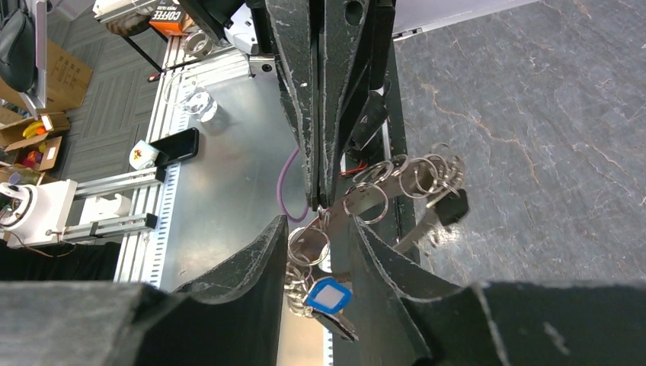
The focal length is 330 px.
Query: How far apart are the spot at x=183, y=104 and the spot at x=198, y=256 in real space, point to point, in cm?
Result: roughly 33.9 cm
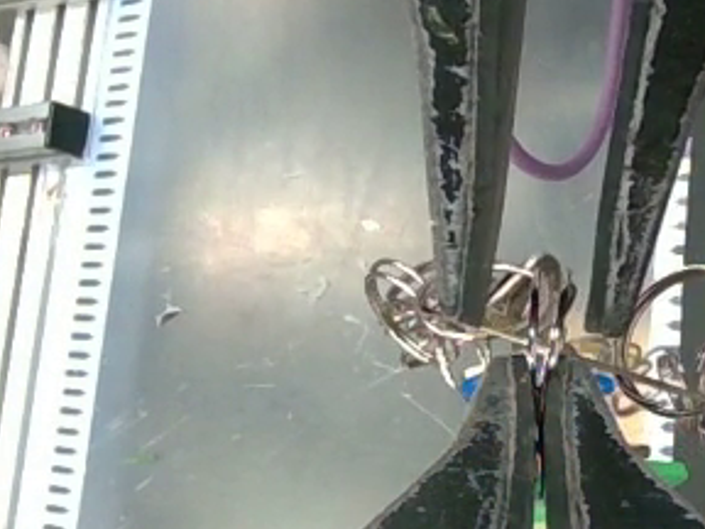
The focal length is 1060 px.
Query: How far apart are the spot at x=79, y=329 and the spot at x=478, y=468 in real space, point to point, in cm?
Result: roughly 58.7 cm
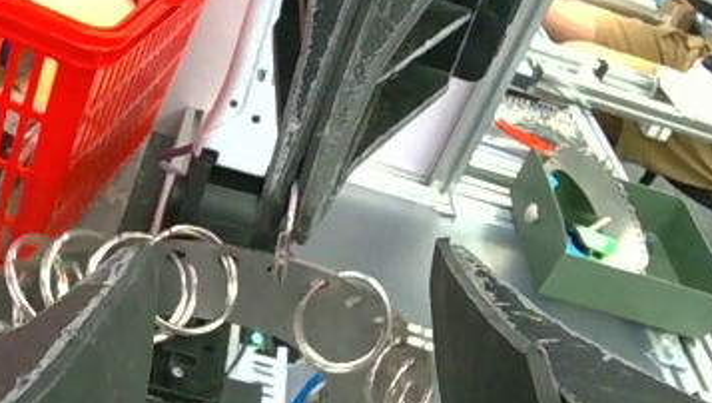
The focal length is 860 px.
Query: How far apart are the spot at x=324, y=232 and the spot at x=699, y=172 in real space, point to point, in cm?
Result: roughly 98.2 cm
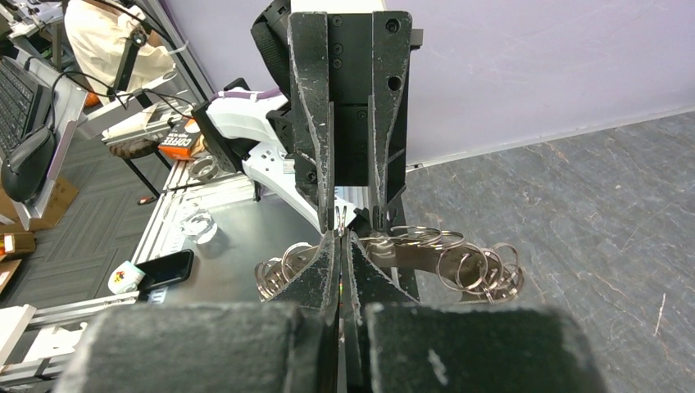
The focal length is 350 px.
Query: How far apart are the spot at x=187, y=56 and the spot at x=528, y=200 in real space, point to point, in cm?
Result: roughly 66.3 cm
